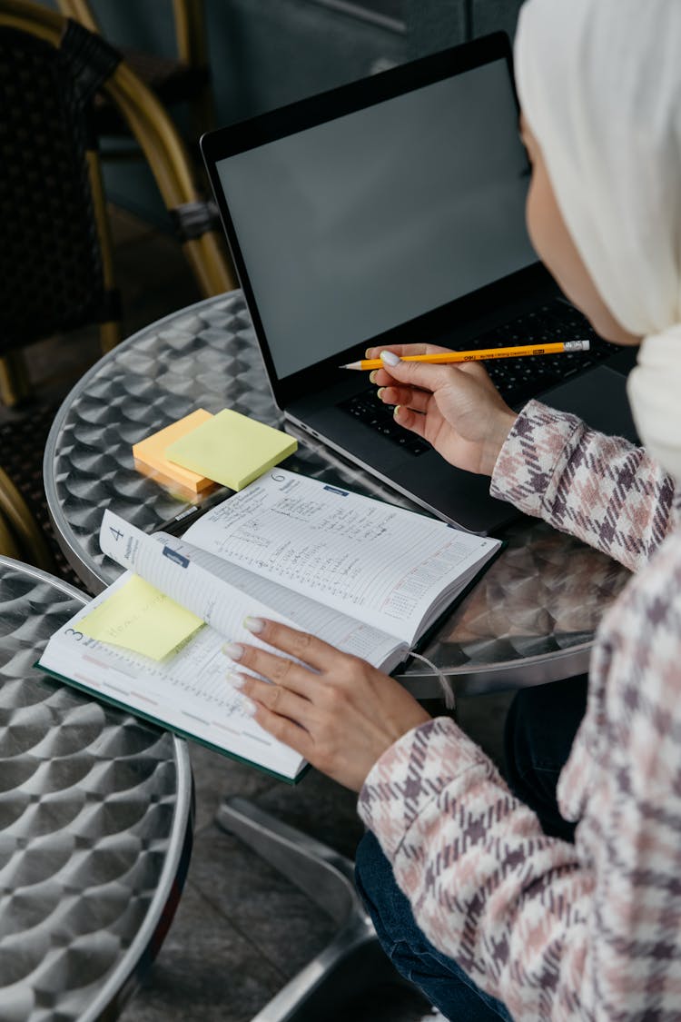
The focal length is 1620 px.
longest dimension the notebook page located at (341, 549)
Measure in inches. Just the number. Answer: 6.8
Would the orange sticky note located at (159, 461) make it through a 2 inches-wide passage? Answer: Nope
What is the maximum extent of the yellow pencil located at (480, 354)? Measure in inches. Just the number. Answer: 6.7
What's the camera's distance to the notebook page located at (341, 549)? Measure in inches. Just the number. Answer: 41.1
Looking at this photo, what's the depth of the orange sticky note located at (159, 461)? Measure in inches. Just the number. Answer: 44.4
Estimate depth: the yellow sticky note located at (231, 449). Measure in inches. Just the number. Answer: 44.4
